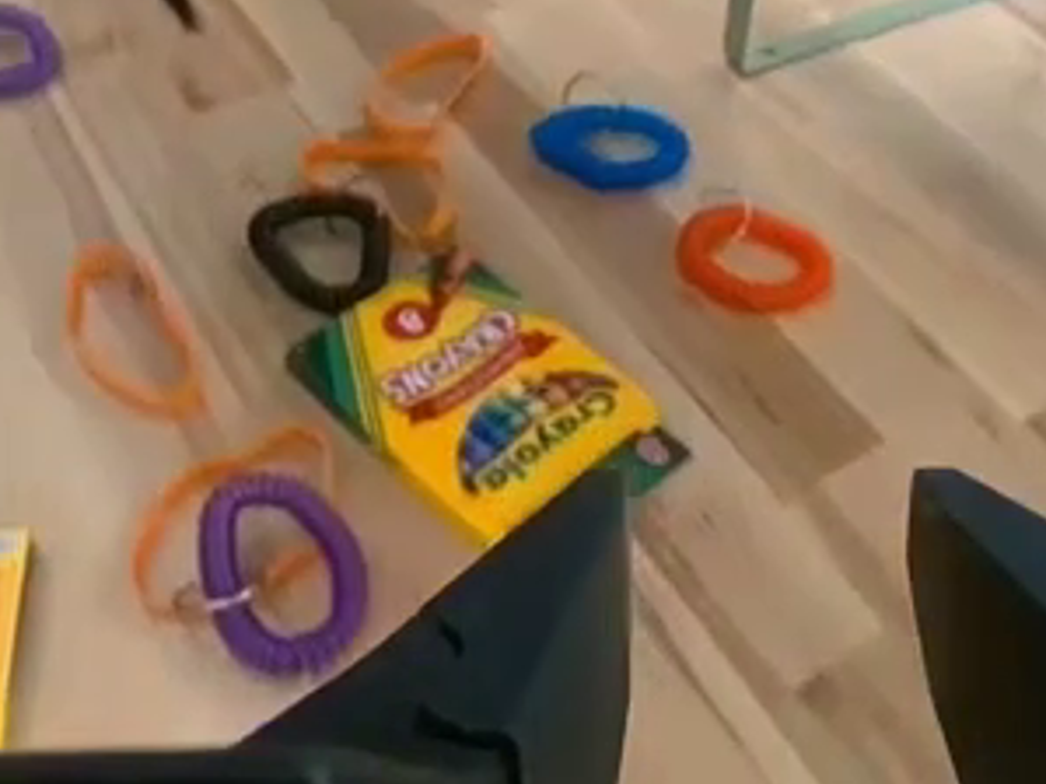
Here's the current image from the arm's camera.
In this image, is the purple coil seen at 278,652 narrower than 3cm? Nope.
